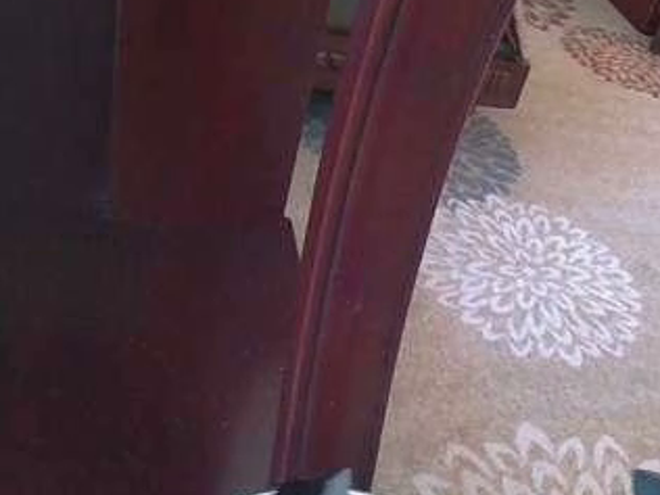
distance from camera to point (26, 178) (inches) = 33.3
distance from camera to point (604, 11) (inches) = 74.9
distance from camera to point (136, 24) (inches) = 30.1
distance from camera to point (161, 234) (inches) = 35.0
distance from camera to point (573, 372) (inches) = 37.1
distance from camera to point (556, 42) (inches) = 66.1
